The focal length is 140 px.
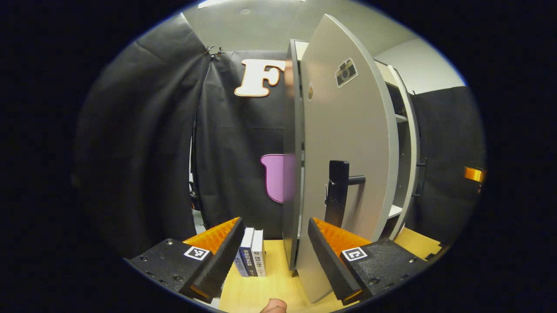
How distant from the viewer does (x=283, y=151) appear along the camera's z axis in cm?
63.2

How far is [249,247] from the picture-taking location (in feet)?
1.194

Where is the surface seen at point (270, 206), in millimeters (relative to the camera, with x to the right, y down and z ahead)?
(-39, 270, 653)

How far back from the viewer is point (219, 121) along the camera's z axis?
0.607 metres

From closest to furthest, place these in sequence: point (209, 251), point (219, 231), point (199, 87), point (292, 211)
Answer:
point (209, 251) → point (219, 231) → point (292, 211) → point (199, 87)

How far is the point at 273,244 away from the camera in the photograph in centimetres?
65.1

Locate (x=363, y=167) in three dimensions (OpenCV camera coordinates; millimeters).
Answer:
(95, 11, 134)

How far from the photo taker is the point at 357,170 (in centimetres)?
14.4

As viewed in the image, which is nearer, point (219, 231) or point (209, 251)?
point (209, 251)

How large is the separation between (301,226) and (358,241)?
0.943 feet

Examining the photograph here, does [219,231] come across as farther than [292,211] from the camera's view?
No

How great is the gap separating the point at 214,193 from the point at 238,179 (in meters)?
0.141

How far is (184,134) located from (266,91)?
0.445 m

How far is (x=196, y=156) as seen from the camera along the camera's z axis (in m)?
0.571

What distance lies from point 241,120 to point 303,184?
468 millimetres

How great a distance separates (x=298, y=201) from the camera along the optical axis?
32.2 cm

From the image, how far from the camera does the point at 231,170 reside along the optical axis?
2.043ft

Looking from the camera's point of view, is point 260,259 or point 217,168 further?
point 217,168

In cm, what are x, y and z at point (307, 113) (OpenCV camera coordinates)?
(6.9, -11.8, 29.9)

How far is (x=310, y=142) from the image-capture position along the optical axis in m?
0.291

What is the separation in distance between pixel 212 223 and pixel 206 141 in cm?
47.0

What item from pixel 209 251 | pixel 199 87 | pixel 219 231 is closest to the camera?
pixel 209 251

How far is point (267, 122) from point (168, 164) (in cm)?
48.8
